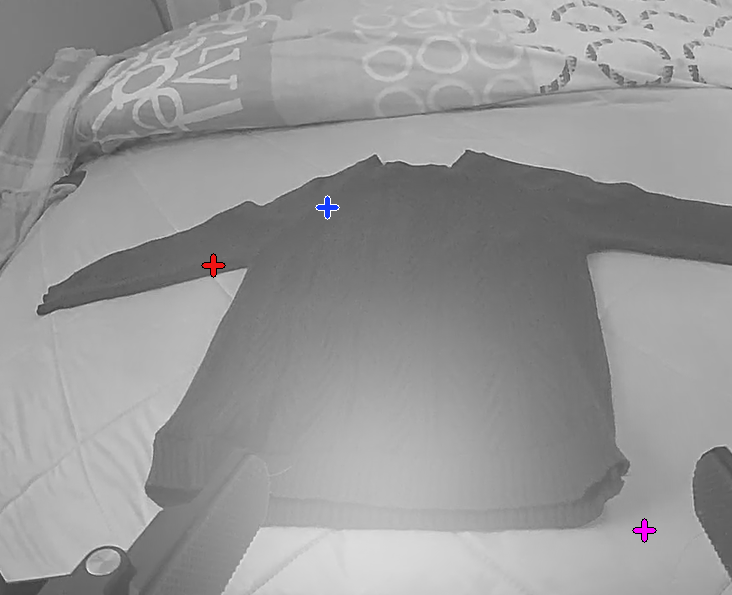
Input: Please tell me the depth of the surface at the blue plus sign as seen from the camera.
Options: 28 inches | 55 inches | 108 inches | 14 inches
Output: 28 inches
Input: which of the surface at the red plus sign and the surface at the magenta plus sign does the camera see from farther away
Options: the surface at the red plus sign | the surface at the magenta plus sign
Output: the surface at the red plus sign
